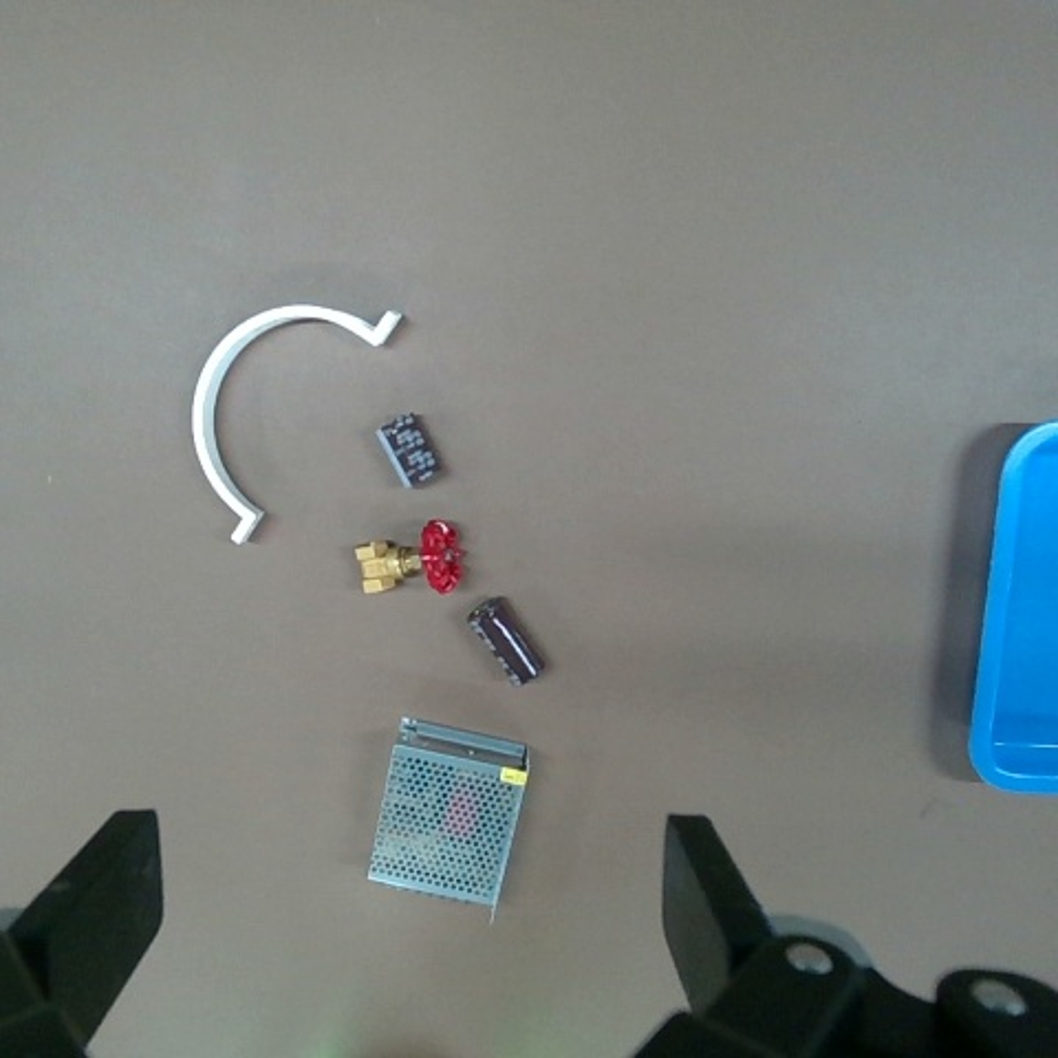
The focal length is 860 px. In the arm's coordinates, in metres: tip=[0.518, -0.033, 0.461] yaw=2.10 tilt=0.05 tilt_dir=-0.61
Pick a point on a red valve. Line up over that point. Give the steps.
Red valve: pixel (441, 552)
Where the gripper would land: (482, 552)
Error right in the image: about -0.026 m
Error up in the image: about 0.006 m
Image right, in the arm's axes = (cos(yaw), sin(yaw)) = (cos(2.10), sin(2.10)) = (-0.505, 0.863)
Image up, in the arm's axes = (-sin(yaw), cos(yaw)) = (-0.863, -0.505)
Move = error right * image right + error up * image up = -0.026 * (-0.505, 0.863) + 0.006 * (-0.863, -0.505) = (0.008, -0.025) m
New position = tip + move = (0.518, -0.033) + (0.008, -0.025) = (0.526, -0.058) m
Distance to move = sqrt(0.008^2 + (-0.025)^2) = 0.026 m
Lined up before moving (within 0.02 m)? 0.026 >= 0.02, so no
